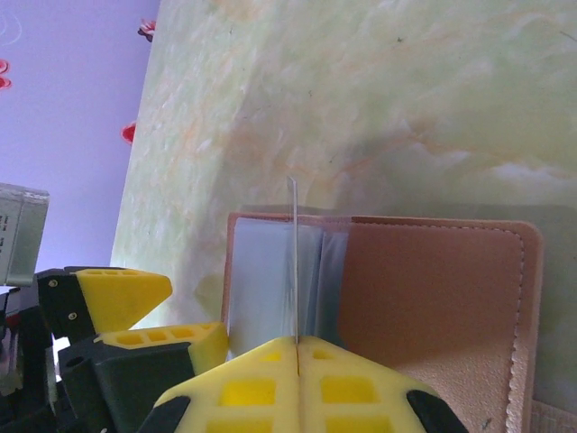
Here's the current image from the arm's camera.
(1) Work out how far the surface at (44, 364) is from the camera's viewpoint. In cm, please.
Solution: 16.1 centimeters
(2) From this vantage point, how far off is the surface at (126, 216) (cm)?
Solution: 48.3 centimeters
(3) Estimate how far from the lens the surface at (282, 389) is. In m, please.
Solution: 0.066 meters
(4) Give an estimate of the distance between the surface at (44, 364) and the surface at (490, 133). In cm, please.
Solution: 20.5 centimeters
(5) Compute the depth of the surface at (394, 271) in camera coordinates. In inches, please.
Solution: 4.3 inches
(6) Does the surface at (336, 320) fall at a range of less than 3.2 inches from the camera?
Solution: No
